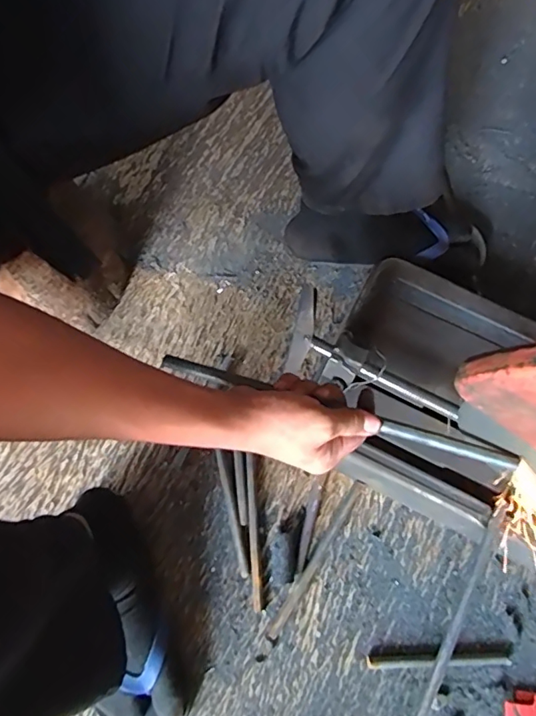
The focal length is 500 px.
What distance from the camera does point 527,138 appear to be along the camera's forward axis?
2.442 ft

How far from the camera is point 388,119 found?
42.2 cm

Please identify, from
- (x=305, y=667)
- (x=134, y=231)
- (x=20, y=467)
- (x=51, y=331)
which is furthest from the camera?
(x=134, y=231)

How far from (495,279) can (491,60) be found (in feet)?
1.218

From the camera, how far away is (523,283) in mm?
679

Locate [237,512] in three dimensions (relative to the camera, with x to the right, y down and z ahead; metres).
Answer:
(-0.036, 0.181, 0.583)

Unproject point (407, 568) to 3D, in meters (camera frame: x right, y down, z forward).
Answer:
(0.163, 0.246, 0.576)

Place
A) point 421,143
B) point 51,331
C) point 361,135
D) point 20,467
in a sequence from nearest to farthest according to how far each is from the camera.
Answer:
1. point 51,331
2. point 361,135
3. point 421,143
4. point 20,467

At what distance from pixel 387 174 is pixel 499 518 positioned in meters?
0.374

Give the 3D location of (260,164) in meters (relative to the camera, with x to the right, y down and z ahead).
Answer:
(-0.011, -0.279, 0.739)

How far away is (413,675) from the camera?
54.5cm

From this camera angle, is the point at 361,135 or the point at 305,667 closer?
the point at 361,135

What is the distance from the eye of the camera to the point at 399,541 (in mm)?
585

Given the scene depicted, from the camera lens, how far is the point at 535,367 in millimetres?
246

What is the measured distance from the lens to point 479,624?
0.560m

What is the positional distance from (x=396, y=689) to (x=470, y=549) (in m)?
0.176

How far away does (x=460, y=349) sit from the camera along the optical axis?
59.1cm

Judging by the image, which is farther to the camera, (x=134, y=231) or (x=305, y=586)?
(x=134, y=231)

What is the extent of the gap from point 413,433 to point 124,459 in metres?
0.364

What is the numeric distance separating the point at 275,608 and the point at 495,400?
400mm

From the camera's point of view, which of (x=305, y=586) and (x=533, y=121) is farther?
(x=533, y=121)

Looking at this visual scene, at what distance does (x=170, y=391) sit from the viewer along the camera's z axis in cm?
33.4

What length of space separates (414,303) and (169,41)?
395 mm
